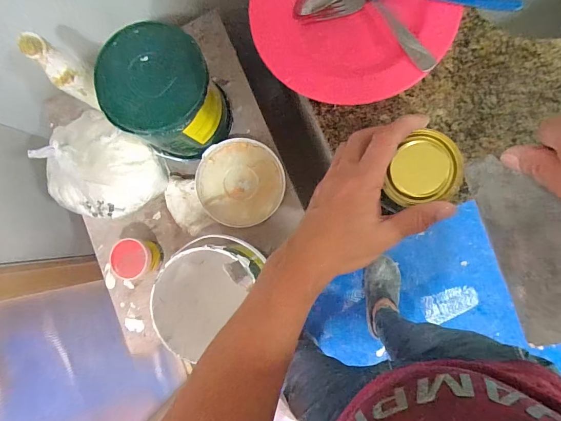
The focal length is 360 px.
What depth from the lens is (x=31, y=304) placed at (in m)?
1.197

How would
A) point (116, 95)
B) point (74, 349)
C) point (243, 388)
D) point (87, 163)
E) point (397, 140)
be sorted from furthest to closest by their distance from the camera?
point (74, 349)
point (87, 163)
point (116, 95)
point (397, 140)
point (243, 388)

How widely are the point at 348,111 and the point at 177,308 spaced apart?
428 millimetres

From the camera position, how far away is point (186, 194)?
29.75 inches

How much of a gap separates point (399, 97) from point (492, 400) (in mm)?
303

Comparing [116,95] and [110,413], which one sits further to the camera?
[110,413]

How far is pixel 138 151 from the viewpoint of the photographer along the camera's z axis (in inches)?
28.86

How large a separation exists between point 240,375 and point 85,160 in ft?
1.827

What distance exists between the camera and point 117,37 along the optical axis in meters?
0.561

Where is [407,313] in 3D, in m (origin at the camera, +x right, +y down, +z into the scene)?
(0.461, 0.373, 1.299)

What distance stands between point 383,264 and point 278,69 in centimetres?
100.5

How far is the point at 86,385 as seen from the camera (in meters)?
1.620

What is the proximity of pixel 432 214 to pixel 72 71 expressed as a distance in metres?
0.608

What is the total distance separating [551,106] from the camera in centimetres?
37.9

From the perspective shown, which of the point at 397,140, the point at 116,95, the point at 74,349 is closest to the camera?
the point at 397,140

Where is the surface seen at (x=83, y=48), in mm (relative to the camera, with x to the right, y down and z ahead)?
(-425, -349, 776)

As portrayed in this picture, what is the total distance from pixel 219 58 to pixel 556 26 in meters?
0.629

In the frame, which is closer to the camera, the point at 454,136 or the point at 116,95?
the point at 454,136

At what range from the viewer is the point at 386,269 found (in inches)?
49.91

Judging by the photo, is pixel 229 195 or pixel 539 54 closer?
pixel 539 54

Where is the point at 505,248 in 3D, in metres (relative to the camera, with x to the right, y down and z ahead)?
(0.178, 0.030, 0.285)

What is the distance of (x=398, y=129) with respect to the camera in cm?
31.1

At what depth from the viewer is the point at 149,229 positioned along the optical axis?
0.816m
